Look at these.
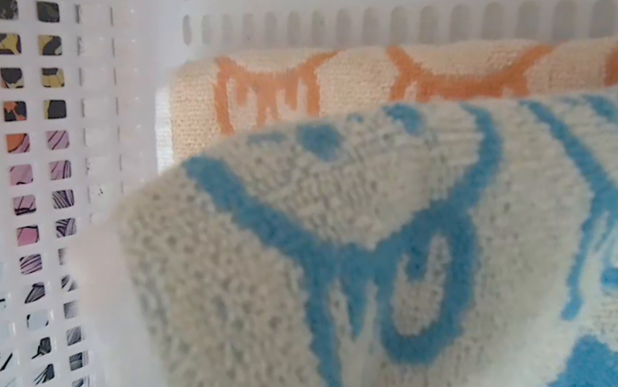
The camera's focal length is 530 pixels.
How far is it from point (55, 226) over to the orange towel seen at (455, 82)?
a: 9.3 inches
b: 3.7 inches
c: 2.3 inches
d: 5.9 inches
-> d
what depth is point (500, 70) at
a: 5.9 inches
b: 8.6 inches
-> a
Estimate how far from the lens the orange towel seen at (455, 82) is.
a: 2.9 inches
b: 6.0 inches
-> b
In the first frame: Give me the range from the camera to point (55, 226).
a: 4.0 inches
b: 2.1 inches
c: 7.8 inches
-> c
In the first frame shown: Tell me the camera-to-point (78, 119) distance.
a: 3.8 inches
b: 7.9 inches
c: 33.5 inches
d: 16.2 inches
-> b
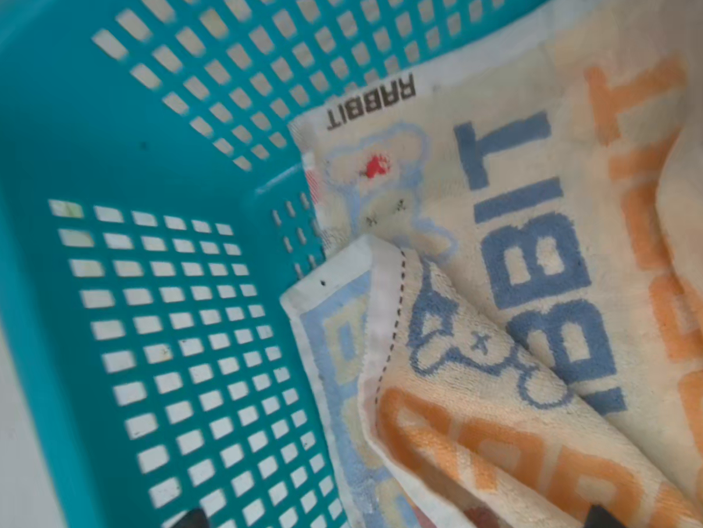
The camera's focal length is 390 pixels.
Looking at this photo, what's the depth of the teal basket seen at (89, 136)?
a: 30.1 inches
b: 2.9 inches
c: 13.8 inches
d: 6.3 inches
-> d
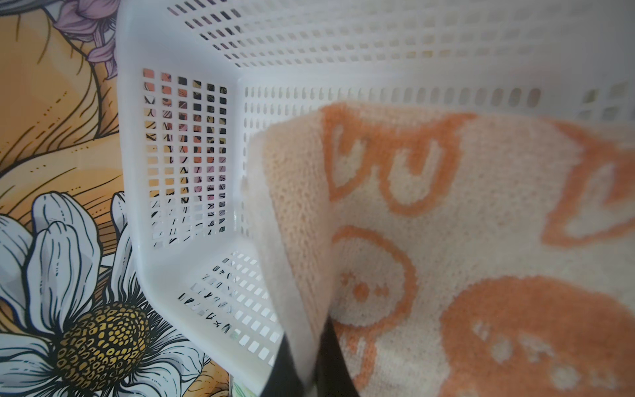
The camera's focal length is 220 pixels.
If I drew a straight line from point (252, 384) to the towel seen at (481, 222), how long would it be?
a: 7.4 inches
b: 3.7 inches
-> a
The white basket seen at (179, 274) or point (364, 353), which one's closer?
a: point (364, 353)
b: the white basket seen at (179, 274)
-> a
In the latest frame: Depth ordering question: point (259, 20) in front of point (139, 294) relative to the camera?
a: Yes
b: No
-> a
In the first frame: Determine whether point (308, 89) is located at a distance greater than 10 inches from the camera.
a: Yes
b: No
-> b
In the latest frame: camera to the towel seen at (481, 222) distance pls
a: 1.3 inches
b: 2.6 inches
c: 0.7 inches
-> b
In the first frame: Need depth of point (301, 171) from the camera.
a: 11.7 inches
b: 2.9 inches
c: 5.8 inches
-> b
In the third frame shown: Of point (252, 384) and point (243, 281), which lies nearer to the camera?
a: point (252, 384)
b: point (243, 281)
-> a
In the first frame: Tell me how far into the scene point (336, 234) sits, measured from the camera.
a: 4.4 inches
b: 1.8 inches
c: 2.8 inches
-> c
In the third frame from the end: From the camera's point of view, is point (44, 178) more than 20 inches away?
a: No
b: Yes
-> a
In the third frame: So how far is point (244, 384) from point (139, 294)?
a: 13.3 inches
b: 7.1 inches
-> b
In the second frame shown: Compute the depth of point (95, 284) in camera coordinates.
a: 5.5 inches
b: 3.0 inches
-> a
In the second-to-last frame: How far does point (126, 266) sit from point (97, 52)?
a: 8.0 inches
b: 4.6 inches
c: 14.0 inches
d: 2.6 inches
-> d
